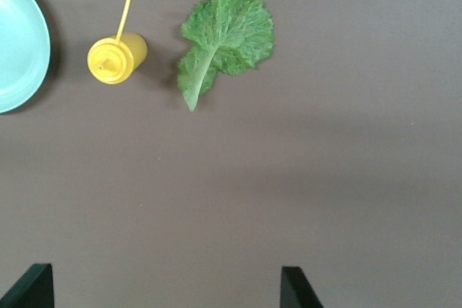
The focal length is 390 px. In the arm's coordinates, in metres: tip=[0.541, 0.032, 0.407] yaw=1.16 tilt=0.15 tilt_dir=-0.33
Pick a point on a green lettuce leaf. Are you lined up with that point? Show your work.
Green lettuce leaf: at (228, 27)
Where the gripper would land: (182, 100)
Error right in the image ≈ 0.063 m
Error up in the image ≈ 0.101 m
Image right, in the arm's axes = (cos(yaw), sin(yaw)) = (cos(1.16), sin(1.16)) = (0.399, 0.917)
Image up, in the arm's axes = (-sin(yaw), cos(yaw)) = (-0.917, 0.399)
Move = error right * image right + error up * image up = 0.063 * (0.399, 0.917) + 0.101 * (-0.917, 0.399) = (-0.067, 0.098) m
New position = tip + move = (0.541, 0.032) + (-0.067, 0.098) = (0.474, 0.130) m
Length of the move = sqrt((-0.067)^2 + 0.098^2) = 0.119 m
Lined up (within 0.02 m)? 0.119 >= 0.02, so no
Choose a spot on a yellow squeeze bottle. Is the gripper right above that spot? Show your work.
Yellow squeeze bottle: at (114, 57)
Where the gripper would land: (182, 100)
Error right in the image ≈ -0.065 m
Error up in the image ≈ 0.073 m
Image right, in the arm's axes = (cos(yaw), sin(yaw)) = (cos(1.16), sin(1.16)) = (0.399, 0.917)
Image up, in the arm's axes = (-sin(yaw), cos(yaw)) = (-0.917, 0.399)
Move = error right * image right + error up * image up = -0.065 * (0.399, 0.917) + 0.073 * (-0.917, 0.399) = (-0.093, -0.030) m
New position = tip + move = (0.541, 0.032) + (-0.093, -0.030) = (0.448, 0.002) m
Length of the move = sqrt((-0.093)^2 + (-0.030)^2) = 0.098 m
Lined up (within 0.02 m)? 0.098 >= 0.02, so no
